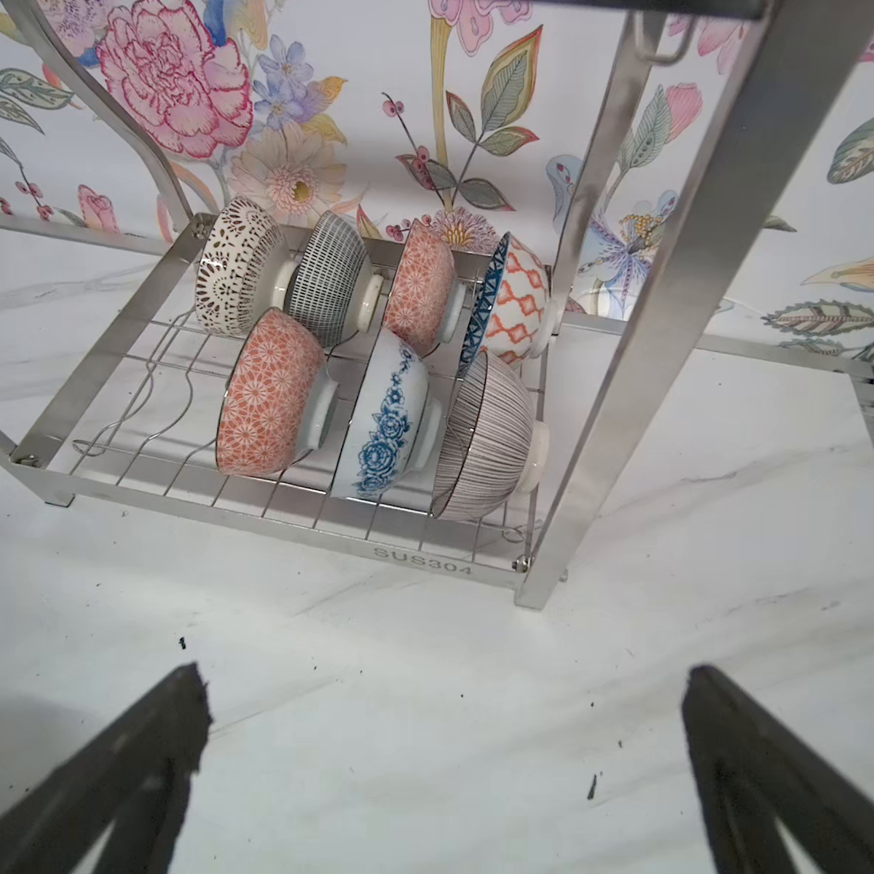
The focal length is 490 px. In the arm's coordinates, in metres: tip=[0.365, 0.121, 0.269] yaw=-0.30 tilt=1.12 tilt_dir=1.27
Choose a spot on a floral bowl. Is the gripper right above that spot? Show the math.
Floral bowl: pixel (398, 416)
Where the gripper would land: (431, 772)
Offset right in the picture ≈ -0.021 m
Offset up in the picture ≈ 0.162 m
Picture right, in the arm's axes = (cos(yaw), sin(yaw)) = (cos(-0.30), sin(-0.30)) = (0.955, -0.296)
Picture up, in the arm's axes = (-sin(yaw), cos(yaw)) = (0.296, 0.955)
Move = offset right × picture right + offset up × picture up = -0.021 × (0.955, -0.296) + 0.162 × (0.296, 0.955) = (0.028, 0.161) m
Target = tip + move = (0.365, 0.121) + (0.028, 0.161) = (0.393, 0.282) m
Length of the move = √(0.028² + 0.161²) = 0.163 m
Lined up (within 0.02 m)? 0.163 ≥ 0.02, so no
